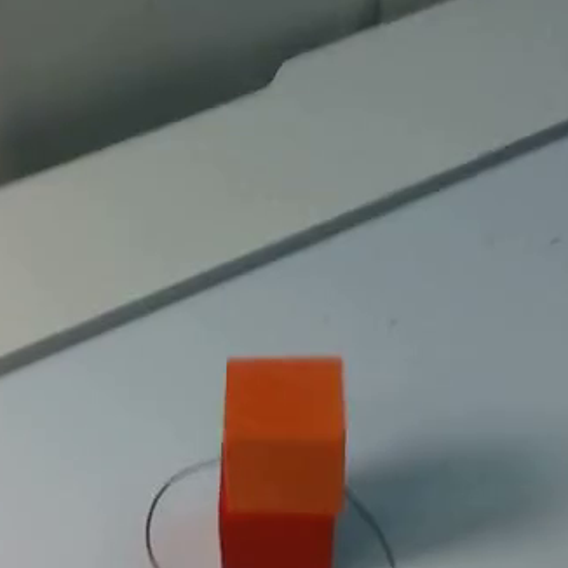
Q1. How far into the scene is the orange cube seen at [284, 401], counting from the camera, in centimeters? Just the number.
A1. 43.6

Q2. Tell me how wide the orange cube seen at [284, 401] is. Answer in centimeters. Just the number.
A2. 4.8

